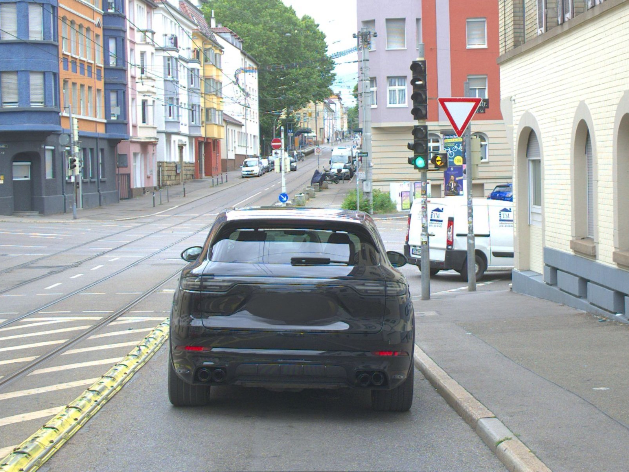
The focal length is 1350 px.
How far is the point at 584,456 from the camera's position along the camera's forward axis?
8522 mm

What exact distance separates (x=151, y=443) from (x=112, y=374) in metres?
4.07

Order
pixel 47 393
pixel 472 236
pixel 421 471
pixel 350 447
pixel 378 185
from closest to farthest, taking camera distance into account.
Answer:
1. pixel 421 471
2. pixel 350 447
3. pixel 47 393
4. pixel 472 236
5. pixel 378 185

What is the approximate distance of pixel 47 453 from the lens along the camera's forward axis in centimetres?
853

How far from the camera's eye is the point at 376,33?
3108 inches

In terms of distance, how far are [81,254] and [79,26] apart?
3699 centimetres

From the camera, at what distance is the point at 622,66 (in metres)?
17.8

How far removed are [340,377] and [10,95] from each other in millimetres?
58334

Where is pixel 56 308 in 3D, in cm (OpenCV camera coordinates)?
(-425, 119, 2215)

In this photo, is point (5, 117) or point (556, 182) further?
point (5, 117)

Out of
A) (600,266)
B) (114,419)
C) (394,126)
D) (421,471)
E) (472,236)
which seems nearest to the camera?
(421,471)

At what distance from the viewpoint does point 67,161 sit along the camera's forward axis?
2781 inches

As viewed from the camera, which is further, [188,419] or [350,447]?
[188,419]

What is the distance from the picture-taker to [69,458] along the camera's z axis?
28.6 ft

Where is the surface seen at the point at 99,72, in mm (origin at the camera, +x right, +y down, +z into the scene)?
(-12477, -9370, 77962)

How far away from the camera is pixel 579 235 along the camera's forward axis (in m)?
20.7

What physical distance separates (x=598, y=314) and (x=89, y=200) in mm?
59248

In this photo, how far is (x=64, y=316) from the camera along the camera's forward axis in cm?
2036

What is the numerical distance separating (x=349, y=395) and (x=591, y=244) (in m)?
10.8

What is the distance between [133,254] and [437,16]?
43.1 meters

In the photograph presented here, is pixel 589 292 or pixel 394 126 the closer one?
pixel 589 292

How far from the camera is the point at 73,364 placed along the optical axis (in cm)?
1430

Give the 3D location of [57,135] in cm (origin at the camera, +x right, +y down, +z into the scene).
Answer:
(-1284, -498, 6734)
